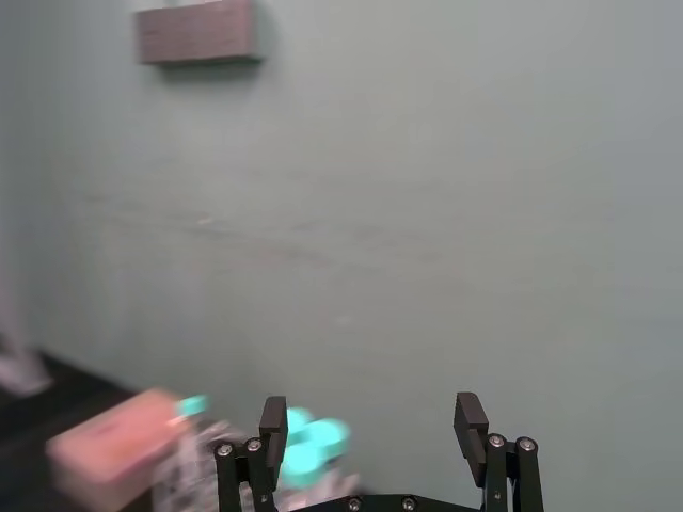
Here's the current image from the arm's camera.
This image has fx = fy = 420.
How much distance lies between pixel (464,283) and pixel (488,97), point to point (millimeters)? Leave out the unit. 180
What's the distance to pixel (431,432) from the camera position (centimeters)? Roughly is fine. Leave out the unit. 48
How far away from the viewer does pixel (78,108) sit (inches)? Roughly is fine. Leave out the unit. 23
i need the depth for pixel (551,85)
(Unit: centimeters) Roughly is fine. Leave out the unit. 35
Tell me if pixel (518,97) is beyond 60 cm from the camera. no
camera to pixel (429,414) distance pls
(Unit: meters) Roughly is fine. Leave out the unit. 0.48
